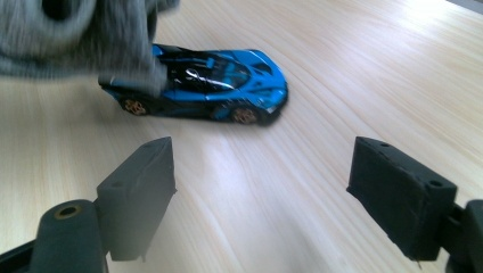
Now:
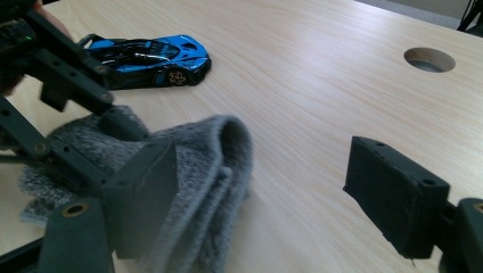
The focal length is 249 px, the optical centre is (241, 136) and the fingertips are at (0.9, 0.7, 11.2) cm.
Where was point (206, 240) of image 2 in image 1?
out of view
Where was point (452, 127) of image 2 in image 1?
out of view
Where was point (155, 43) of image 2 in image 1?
[218, 60]
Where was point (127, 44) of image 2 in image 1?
[181, 60]
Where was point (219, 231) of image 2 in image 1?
out of view
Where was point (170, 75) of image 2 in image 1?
[235, 111]
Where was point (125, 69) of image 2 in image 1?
[177, 97]
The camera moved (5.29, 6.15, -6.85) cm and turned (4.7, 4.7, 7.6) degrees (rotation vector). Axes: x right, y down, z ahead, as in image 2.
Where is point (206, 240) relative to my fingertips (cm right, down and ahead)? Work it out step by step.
In image 1: out of view, so can't triangulate
Estimated depth: about 14.7 cm
Right of the camera = (x - centre x) * depth / focal length = (206 - 241) * 14.7 / 249 = -2.1 cm
Down from the camera = (y - centre y) * depth / focal length = (240 - 136) * 14.7 / 249 = 6.1 cm
Offset = (right, down, depth) - fingertips = (-2.1, 6.1, 14.7) - (0.9, 0.7, 11.2) = (-3.0, 5.4, 3.5) cm
Between the fingers? no
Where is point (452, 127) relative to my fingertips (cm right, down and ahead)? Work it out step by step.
In image 1: out of view, so can't triangulate
Estimated depth: about 20.6 cm
Right of the camera: about 17.7 cm
Down from the camera: about -0.7 cm
Offset = (right, down, depth) - fingertips = (17.7, -0.7, 20.6) - (0.9, 0.7, 11.2) = (16.8, -1.4, 9.4) cm
Between the fingers? no
